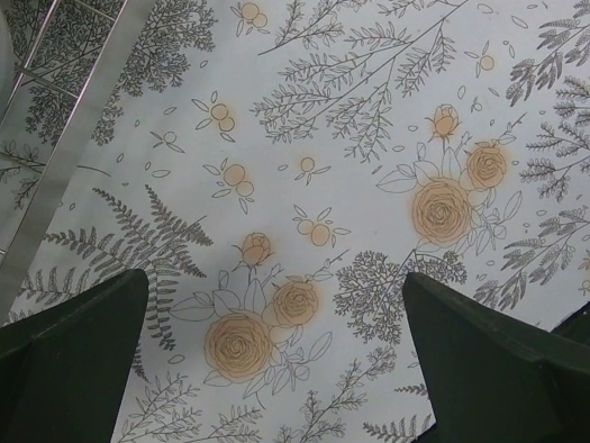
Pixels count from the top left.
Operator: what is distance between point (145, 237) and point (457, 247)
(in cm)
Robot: 18.8 centimetres
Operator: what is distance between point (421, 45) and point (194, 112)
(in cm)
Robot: 14.3 centimetres
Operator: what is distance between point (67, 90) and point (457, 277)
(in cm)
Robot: 25.2 centimetres
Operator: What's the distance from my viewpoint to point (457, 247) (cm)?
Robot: 27.7 centimetres
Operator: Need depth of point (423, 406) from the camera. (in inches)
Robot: 10.8 inches
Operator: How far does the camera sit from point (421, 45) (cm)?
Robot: 27.2 centimetres
